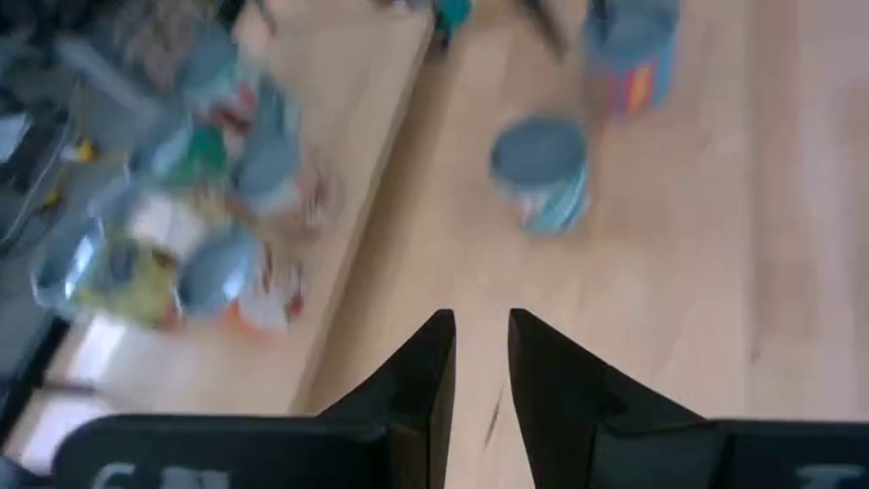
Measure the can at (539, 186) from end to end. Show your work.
Physical size ≈ 8.7 cm
Edge pixels: (539, 116), (539, 234)
Size in the image = 234 − 116 = 118 px
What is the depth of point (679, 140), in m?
0.32
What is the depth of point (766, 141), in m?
0.30
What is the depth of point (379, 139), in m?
0.37
